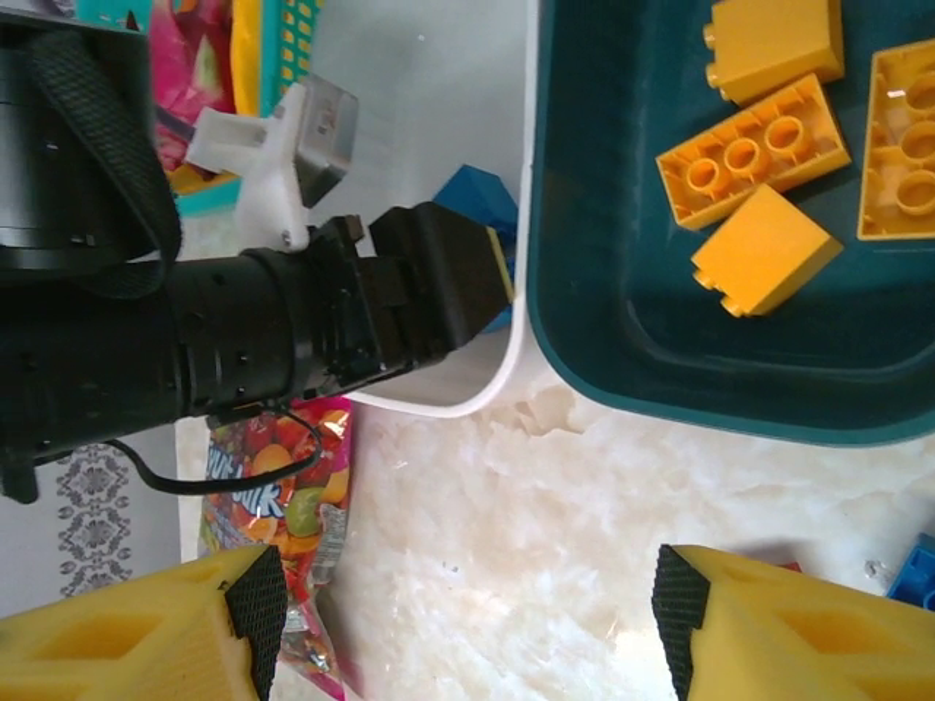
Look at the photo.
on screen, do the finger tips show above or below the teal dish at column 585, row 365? Below
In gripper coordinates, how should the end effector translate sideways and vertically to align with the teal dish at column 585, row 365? 4.9 centimetres right and 3.5 centimetres down
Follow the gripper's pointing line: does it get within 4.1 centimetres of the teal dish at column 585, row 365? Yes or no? No
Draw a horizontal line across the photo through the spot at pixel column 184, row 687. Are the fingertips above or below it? Above
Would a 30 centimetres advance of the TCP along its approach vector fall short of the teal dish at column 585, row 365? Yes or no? No
